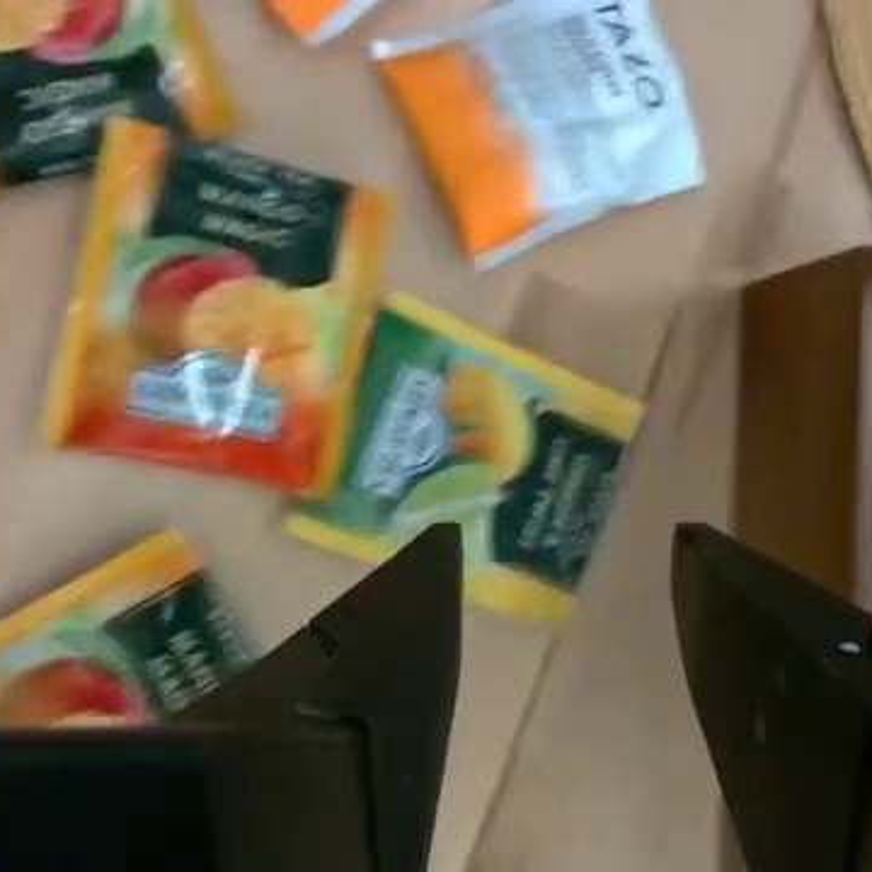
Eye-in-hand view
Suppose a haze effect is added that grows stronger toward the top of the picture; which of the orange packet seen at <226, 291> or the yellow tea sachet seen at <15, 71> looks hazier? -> the yellow tea sachet
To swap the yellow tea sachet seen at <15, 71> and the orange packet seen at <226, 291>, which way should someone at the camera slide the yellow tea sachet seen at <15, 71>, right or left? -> right
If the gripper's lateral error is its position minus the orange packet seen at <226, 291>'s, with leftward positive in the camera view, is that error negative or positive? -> negative
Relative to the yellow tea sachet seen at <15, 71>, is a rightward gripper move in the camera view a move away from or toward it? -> away from
